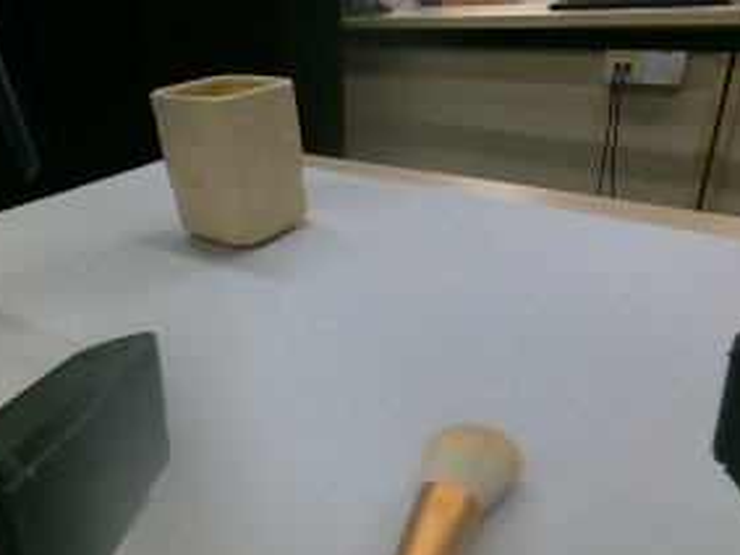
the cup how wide 99 mm.
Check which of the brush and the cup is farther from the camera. The cup.
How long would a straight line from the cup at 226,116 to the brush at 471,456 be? 280 mm.
